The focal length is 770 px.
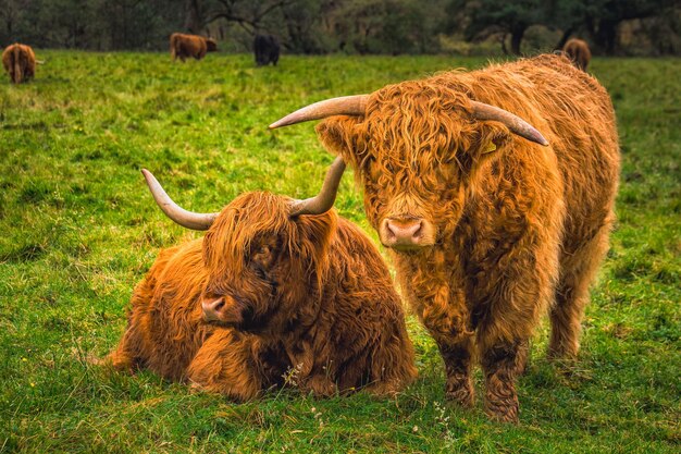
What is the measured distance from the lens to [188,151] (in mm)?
10641

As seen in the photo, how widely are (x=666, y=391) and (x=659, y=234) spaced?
3.81m

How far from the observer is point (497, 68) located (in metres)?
5.00

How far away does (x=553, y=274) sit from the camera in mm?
4191

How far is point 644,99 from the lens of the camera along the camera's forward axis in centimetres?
1841

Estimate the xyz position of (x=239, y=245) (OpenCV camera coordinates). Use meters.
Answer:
(-0.55, 0.10, 4.23)

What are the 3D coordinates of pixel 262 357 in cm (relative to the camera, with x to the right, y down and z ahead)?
(-46, 77, 456)

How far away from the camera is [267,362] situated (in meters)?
4.56

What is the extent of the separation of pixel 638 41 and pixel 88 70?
3549cm

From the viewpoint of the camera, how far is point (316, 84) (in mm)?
18109

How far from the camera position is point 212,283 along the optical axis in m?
4.23

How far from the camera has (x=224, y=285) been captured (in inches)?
165

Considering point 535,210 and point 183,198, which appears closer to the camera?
point 535,210

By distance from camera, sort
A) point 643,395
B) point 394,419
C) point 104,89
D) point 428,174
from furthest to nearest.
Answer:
point 104,89 → point 643,395 → point 394,419 → point 428,174

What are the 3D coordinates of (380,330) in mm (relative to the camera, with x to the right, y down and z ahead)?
(241, 628, 4680)

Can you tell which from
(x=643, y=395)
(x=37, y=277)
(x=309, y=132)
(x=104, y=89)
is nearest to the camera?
(x=643, y=395)

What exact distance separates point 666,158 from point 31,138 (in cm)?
943

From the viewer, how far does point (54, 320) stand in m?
5.84

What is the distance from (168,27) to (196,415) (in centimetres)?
4111

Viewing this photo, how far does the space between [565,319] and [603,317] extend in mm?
1081

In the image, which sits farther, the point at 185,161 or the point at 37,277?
the point at 185,161

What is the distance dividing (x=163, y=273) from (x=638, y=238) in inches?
212

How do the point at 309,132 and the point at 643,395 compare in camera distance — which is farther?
the point at 309,132
